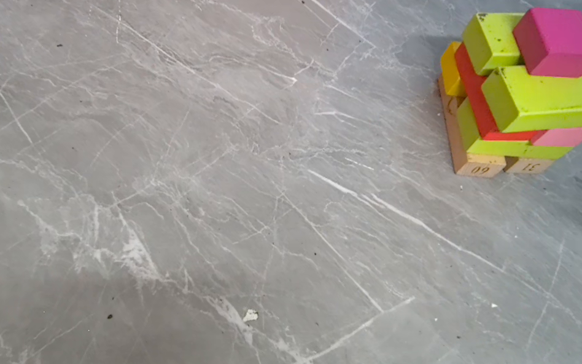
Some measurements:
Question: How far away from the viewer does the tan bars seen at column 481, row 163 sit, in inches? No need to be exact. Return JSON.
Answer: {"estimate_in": 11}

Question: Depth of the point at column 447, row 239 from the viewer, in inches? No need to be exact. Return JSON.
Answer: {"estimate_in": 10}

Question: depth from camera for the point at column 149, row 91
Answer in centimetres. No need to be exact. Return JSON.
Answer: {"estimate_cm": 26}

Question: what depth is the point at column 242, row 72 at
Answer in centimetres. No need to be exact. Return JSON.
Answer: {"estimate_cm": 28}

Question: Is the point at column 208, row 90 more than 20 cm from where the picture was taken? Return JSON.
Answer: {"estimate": true}

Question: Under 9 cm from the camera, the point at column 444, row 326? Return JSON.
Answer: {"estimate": false}

